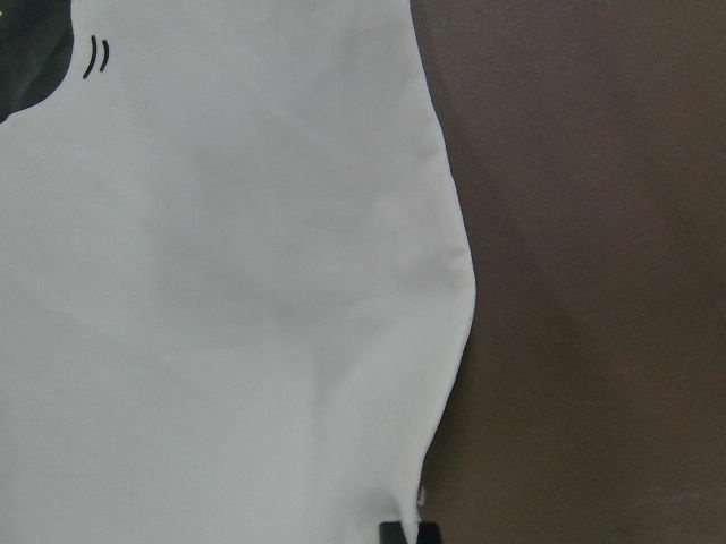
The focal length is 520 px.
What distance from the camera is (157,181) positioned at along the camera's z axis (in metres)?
0.252

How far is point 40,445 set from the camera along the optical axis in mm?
254

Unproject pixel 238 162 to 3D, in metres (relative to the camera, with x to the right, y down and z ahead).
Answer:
(-0.059, -0.050, 0.245)

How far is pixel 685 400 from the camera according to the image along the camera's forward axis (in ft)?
0.670

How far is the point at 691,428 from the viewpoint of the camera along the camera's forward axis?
20.3 centimetres

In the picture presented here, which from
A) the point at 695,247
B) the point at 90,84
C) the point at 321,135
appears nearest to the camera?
the point at 695,247

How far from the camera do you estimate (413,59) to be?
0.234m

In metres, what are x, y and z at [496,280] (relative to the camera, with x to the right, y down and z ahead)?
(0.055, 0.004, 0.220)

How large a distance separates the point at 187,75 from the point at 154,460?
183mm

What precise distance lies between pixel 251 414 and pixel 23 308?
0.426 ft

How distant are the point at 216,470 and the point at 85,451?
6.7cm

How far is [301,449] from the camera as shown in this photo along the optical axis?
22.9 centimetres

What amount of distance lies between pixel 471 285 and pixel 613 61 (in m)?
0.110

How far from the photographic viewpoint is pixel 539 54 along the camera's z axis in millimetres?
224

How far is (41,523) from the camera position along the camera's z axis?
0.251 metres

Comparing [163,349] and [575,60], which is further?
[163,349]

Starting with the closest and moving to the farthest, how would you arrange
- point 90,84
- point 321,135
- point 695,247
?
1. point 695,247
2. point 321,135
3. point 90,84

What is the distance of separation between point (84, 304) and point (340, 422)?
138mm

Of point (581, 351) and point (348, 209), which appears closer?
point (581, 351)

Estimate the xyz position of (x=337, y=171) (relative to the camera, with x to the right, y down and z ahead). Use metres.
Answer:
(-0.012, -0.044, 0.236)

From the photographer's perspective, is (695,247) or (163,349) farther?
(163,349)

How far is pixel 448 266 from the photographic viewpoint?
0.730 ft

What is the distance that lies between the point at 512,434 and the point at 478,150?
120mm
